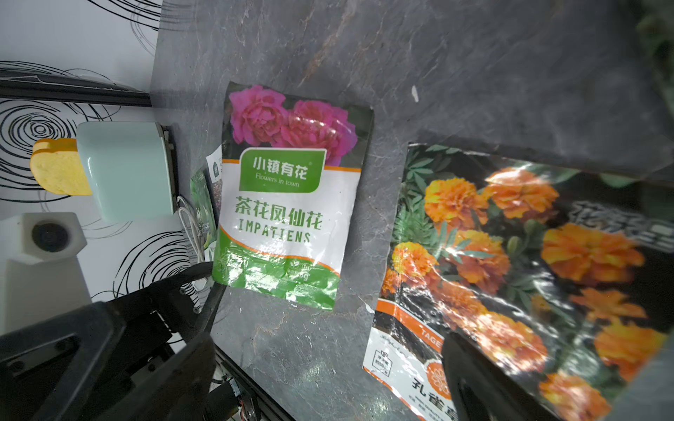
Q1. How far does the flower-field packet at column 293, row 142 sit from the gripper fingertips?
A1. 12.0 centimeters

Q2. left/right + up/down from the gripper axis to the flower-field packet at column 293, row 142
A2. left 2.7 centimeters, then up 5.4 centimeters

